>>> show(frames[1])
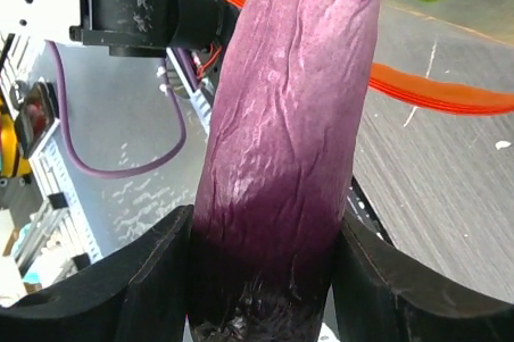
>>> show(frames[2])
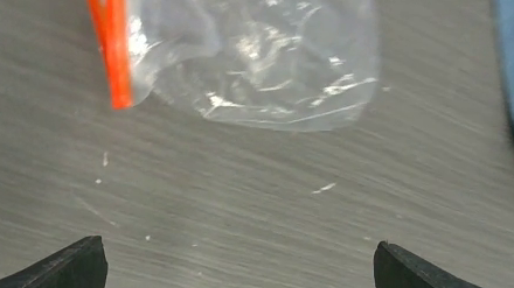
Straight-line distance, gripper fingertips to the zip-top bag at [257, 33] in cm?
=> 29.7
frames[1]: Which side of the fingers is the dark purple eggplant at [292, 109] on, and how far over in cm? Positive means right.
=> +0.8
